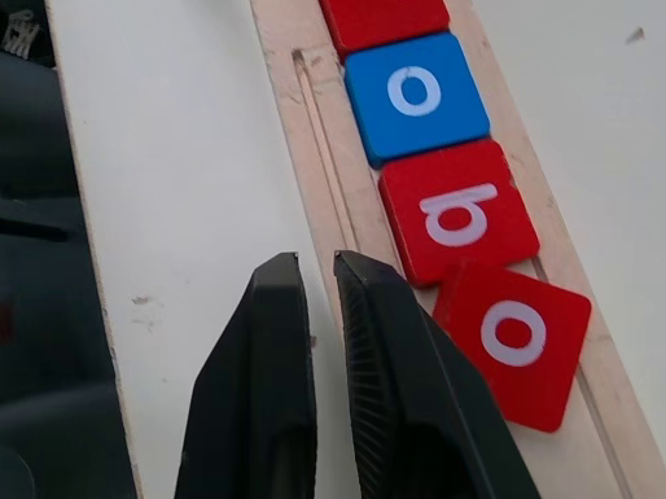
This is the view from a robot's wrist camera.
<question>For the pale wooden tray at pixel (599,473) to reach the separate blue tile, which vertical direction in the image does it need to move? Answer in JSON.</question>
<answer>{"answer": "up"}</answer>
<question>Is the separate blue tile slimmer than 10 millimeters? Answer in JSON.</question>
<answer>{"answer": false}</answer>
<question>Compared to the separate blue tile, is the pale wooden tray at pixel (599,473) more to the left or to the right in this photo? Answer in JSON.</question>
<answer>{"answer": "right"}</answer>
